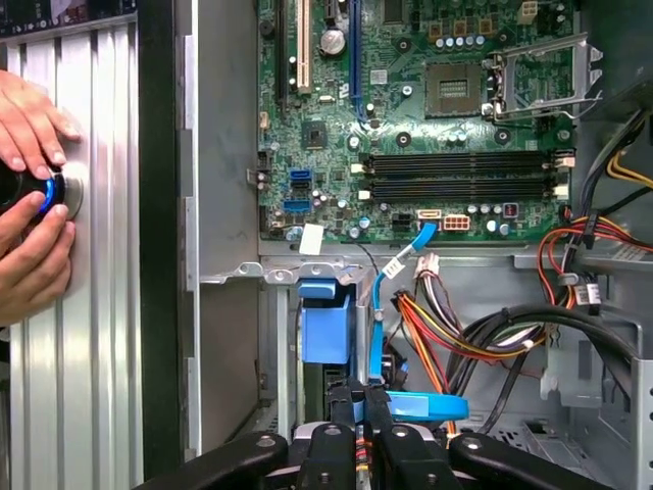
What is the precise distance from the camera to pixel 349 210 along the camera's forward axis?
1.087 ft

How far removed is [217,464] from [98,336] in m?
0.359

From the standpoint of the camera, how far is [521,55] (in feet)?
1.011

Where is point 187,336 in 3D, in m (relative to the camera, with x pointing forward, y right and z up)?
(0.195, -0.067, -0.042)

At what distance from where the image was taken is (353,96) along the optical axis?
323 millimetres

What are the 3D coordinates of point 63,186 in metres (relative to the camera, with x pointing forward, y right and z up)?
(0.382, -0.251, 0.061)

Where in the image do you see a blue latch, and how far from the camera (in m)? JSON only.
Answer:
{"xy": [328, 325], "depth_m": 0.194}

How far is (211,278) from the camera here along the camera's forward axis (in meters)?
0.206

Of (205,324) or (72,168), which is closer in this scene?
(205,324)

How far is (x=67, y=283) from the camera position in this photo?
393 mm

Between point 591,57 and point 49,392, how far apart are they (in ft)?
1.820

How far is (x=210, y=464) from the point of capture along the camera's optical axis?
0.098 m

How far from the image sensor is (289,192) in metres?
0.341

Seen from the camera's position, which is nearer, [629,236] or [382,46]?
[629,236]

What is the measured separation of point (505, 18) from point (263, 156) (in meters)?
0.218

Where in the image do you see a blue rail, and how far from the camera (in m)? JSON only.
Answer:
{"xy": [427, 405], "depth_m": 0.163}

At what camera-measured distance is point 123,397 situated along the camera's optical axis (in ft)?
1.284

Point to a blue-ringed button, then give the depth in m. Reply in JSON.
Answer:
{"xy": [49, 194], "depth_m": 0.373}

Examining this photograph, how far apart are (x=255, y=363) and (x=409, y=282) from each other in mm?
147

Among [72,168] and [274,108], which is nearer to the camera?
[274,108]
